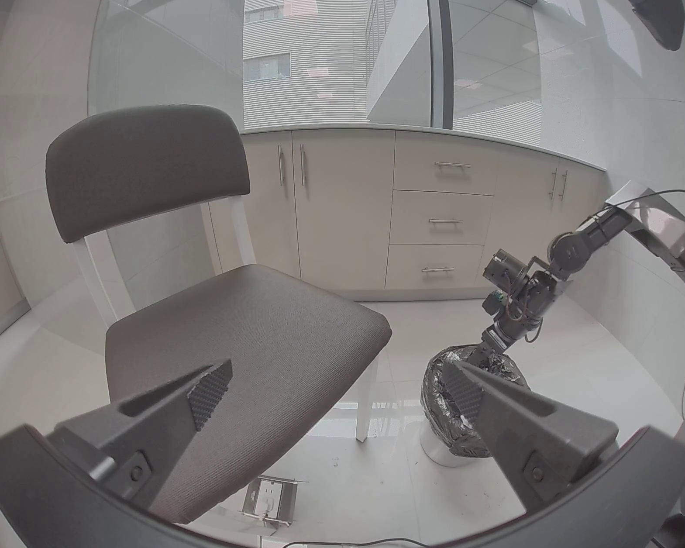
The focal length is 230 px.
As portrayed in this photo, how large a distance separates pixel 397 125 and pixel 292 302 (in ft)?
2.361

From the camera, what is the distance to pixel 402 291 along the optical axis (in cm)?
107.9

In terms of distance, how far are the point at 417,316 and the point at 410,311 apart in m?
0.046

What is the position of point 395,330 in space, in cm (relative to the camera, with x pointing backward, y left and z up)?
(-95.3, -22.6, -24.3)

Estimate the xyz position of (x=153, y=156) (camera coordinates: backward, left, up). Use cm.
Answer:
(-28.4, 32.9, 19.7)

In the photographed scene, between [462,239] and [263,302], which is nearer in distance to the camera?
[263,302]

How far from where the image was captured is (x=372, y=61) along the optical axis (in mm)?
937

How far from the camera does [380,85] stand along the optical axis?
1010 millimetres

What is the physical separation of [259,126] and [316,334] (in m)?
1.316

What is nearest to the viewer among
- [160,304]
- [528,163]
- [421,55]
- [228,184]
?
[160,304]

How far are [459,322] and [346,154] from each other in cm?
87.0

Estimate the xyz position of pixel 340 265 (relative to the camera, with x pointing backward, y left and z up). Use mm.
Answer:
(-963, 7, 37)

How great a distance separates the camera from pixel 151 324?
301mm

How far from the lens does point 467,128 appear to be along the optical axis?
1.079 metres

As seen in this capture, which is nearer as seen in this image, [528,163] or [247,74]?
[528,163]

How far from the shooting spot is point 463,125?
1067mm

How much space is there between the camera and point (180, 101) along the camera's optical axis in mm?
574

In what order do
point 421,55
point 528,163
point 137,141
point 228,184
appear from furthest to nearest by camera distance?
point 421,55 → point 528,163 → point 228,184 → point 137,141

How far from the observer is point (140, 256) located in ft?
1.712

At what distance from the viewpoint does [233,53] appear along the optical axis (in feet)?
2.596

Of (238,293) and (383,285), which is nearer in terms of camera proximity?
(238,293)

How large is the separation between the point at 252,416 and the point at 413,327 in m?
0.866

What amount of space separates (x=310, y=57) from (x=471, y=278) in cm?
146.3
